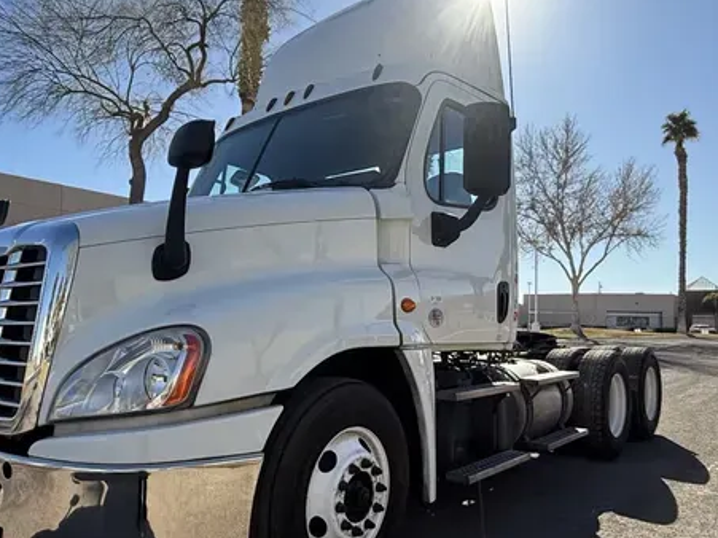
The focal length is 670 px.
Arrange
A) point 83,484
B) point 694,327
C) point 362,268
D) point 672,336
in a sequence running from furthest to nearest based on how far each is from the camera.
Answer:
point 694,327 > point 672,336 > point 362,268 > point 83,484

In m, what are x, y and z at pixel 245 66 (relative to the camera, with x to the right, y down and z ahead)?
(-2.90, -5.17, 17.33)

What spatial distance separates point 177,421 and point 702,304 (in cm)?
7465

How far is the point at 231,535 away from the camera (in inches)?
102

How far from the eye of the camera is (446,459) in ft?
13.2

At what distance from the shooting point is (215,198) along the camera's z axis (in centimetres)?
316

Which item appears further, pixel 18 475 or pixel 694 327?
pixel 694 327

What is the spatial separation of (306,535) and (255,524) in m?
0.25

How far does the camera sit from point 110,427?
2421mm

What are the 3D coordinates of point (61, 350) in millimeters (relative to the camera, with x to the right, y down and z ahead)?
(-1119, 308, 2483)

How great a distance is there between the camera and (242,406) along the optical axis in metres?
2.67

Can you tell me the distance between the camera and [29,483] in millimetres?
2342

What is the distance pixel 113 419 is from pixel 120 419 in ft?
0.08

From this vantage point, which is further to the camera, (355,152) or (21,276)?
(355,152)

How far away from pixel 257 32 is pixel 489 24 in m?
13.5

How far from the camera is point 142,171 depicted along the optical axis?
691 inches

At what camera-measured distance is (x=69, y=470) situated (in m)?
2.29

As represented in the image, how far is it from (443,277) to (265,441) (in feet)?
5.52

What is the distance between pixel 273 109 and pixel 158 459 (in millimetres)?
2834

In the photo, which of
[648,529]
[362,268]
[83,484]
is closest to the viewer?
[83,484]

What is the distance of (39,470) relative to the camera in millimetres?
2320

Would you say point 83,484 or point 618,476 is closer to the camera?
point 83,484

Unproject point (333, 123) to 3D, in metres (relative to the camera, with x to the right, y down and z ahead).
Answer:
(-0.16, -0.88, 4.12)
